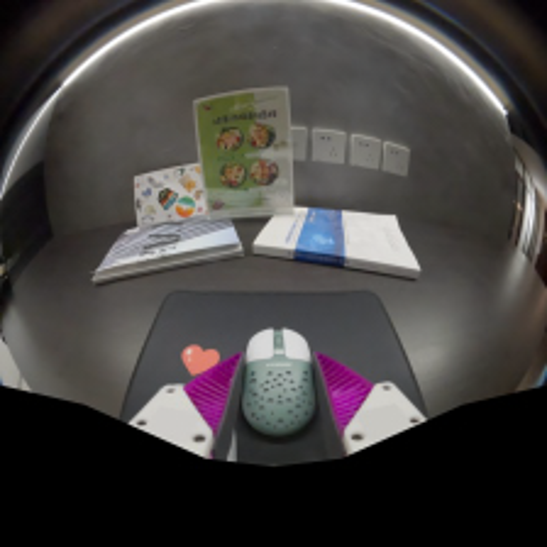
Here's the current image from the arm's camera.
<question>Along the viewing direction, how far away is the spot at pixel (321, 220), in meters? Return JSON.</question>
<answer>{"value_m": 0.446}</answer>
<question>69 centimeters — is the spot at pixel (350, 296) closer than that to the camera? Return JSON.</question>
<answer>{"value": true}</answer>
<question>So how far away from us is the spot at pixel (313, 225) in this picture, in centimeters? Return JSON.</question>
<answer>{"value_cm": 42.5}</answer>
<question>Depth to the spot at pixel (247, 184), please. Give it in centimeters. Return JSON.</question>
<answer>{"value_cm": 45.3}</answer>
